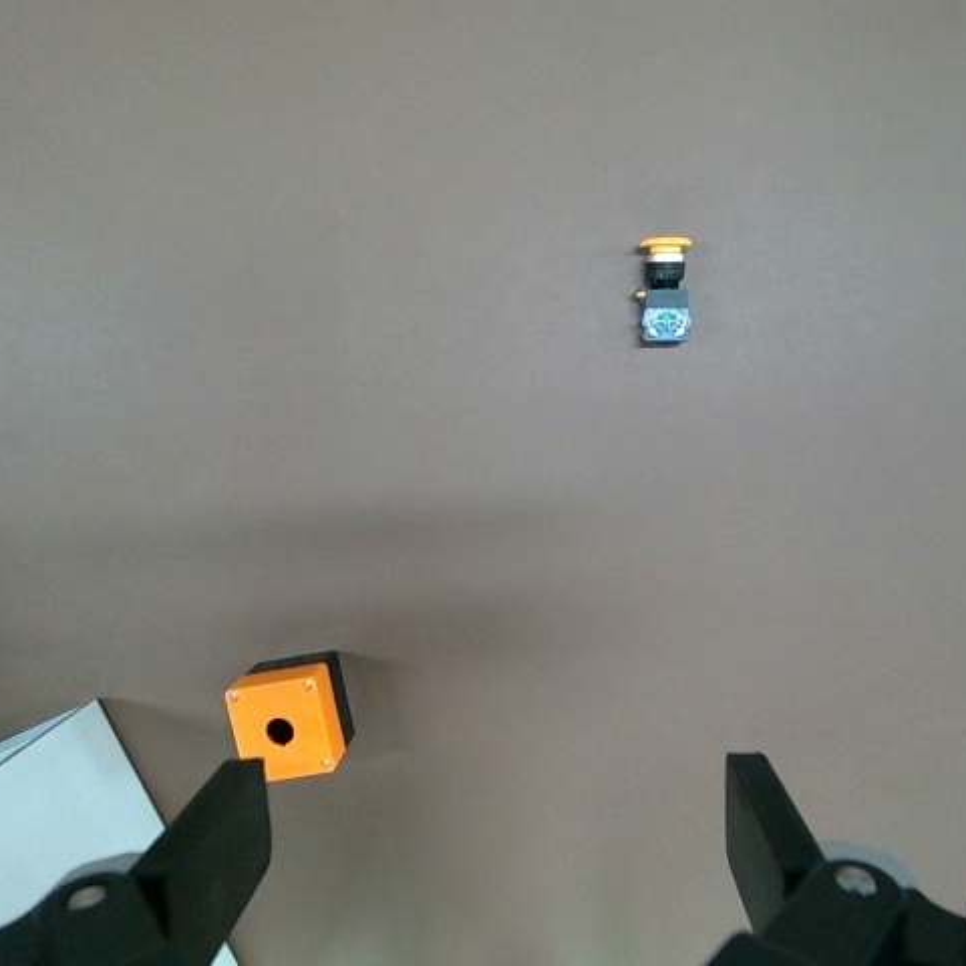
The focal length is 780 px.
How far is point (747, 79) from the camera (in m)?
0.587
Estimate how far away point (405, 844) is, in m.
0.674
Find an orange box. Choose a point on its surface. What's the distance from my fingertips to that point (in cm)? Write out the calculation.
Where the fingertips would meet: pixel (496, 769), depth ≈ 16.4 cm
Orange box: pixel (290, 713), depth ≈ 59.3 cm
Forward = object depth - fingertip depth = 59.3 - 16.4 = 42.9 cm
Right of the fingertips ≈ -18.5 cm
Down from the fingertips ≈ 11.4 cm
Straight-line distance = √(forward² + right² + down²) = √(42.9² + (-18.5)² + 11.4²) = 48.1 cm
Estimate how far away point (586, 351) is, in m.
0.617
